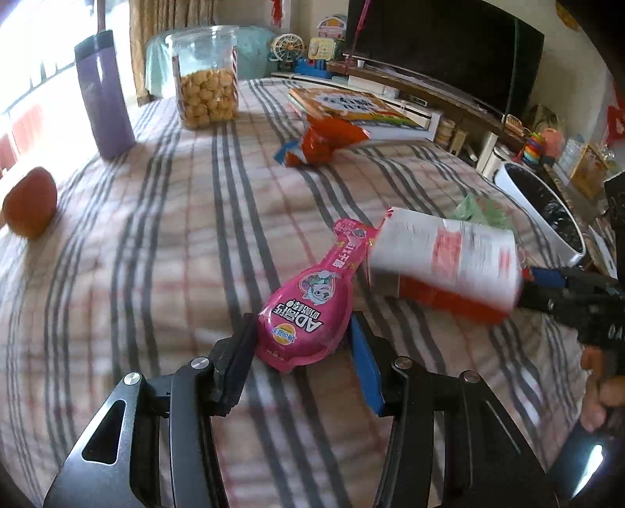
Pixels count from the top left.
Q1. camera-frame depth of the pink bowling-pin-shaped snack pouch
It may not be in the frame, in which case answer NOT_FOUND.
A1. 0.111 metres.

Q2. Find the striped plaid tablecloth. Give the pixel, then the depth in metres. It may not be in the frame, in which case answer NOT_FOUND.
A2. [188, 242], 0.154 metres

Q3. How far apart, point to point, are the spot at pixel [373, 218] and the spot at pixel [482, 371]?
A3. 0.139 metres.

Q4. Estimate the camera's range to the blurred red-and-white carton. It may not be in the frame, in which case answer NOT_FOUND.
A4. 0.097 metres.

